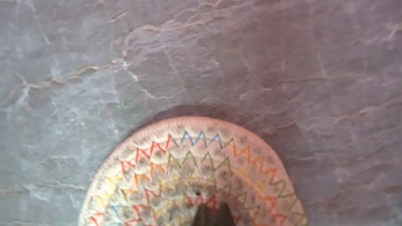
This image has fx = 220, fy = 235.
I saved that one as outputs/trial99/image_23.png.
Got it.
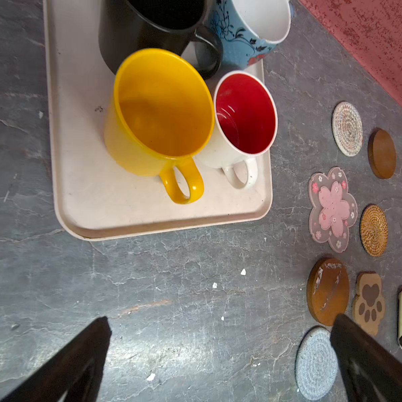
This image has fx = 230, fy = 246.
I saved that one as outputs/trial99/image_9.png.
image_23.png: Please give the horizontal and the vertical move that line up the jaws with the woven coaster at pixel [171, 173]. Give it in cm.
1.6 centimeters to the left, 1.2 centimeters up
